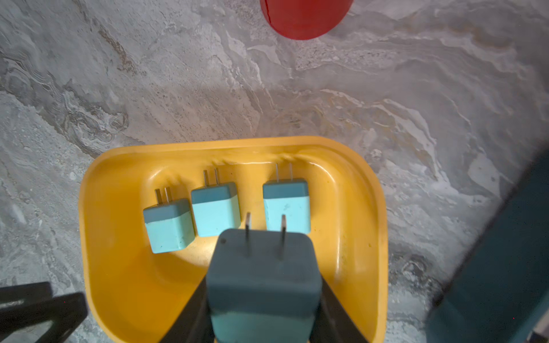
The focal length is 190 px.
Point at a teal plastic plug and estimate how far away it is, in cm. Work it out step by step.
Pixel: (216, 209)
Edge pixels: (192, 205), (238, 198)
Span in pixels = √((238 - 192)² + (205 - 198)²) = 47 px
True span ≈ 4.4 cm
Distance = focal length · true span / span in pixels = 190 · 4.4 / 47 = 17.8 cm
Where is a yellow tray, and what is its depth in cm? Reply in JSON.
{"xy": [141, 285], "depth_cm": 19.9}
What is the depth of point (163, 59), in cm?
21.7
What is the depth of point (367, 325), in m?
0.14
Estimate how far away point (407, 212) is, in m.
0.18
